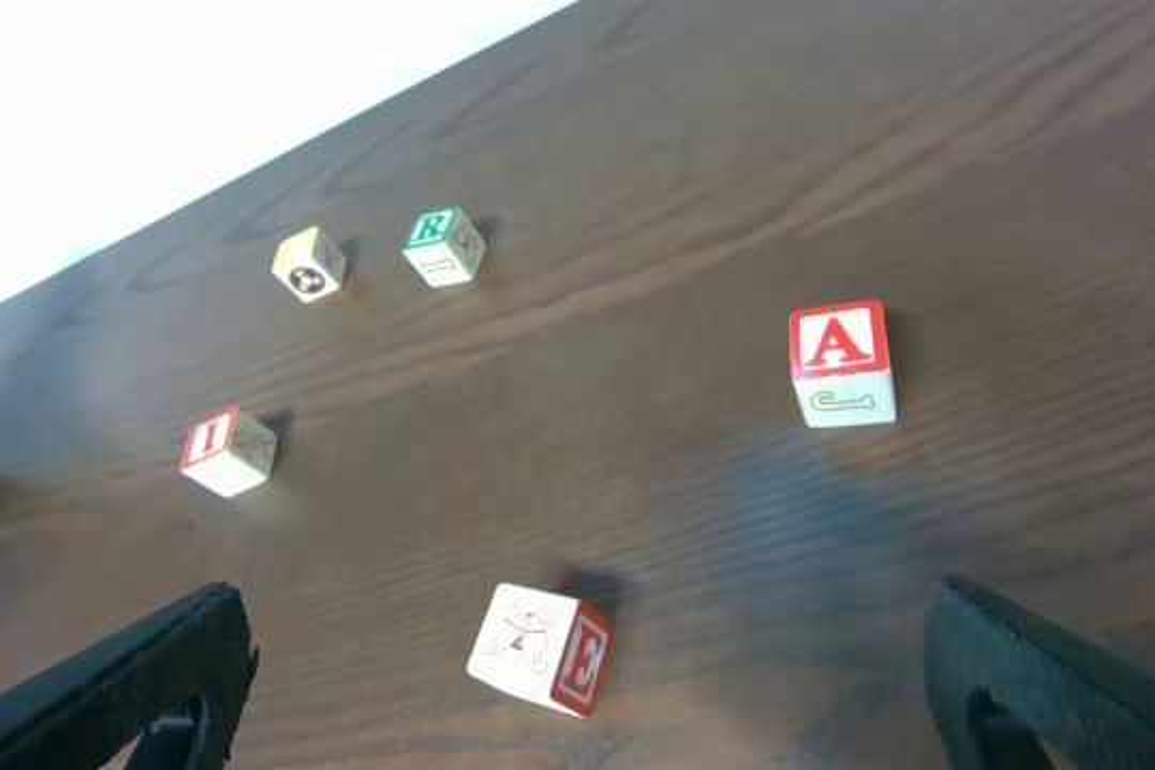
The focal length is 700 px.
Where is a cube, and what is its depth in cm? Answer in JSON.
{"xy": [841, 356], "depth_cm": 22.2}
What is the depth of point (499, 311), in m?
0.356
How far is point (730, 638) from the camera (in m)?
0.215
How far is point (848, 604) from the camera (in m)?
0.206
